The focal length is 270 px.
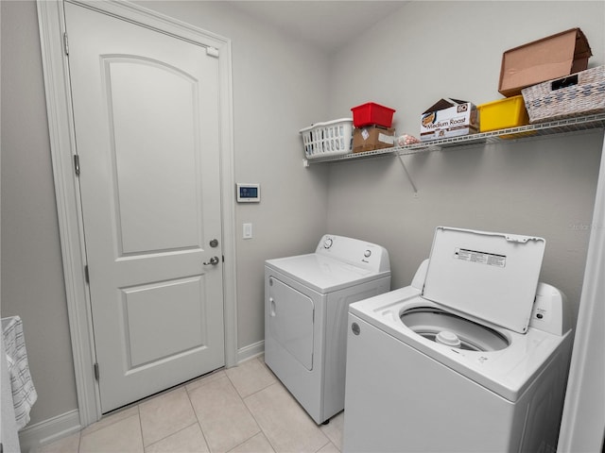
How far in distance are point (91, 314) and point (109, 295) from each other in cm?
13

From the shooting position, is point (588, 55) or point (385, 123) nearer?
point (588, 55)

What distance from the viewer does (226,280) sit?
2.04 m

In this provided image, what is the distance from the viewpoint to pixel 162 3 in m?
1.62

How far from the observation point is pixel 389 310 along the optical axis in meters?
1.25

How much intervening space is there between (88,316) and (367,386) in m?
1.60

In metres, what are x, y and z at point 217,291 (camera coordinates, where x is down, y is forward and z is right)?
(0.49, 2.03, -0.64)

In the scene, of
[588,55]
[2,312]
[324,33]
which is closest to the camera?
[588,55]

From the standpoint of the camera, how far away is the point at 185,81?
174 centimetres

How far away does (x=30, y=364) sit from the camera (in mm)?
1442

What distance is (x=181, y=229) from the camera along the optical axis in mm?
1824

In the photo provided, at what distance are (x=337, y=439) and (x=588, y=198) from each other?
5.79 ft

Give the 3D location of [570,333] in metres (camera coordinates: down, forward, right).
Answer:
(0.44, 1.10, 1.10)

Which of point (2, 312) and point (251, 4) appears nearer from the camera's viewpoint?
point (2, 312)

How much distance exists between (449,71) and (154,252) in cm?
217

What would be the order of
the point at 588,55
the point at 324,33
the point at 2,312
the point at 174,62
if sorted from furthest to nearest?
1. the point at 324,33
2. the point at 174,62
3. the point at 2,312
4. the point at 588,55

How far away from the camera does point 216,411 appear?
1739 millimetres

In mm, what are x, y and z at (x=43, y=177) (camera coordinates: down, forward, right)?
(-252, 1383, -1345)

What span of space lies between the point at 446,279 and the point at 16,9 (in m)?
2.47

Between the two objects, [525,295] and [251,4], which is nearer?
[525,295]

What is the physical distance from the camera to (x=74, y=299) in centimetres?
150

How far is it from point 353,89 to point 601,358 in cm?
219

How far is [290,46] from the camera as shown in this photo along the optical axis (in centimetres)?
216
